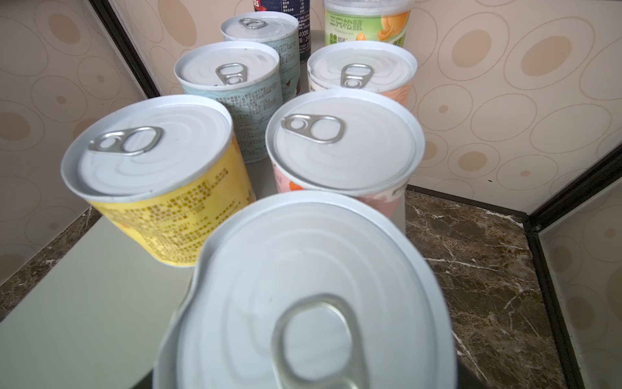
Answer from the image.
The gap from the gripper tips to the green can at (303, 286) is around 4.1cm.
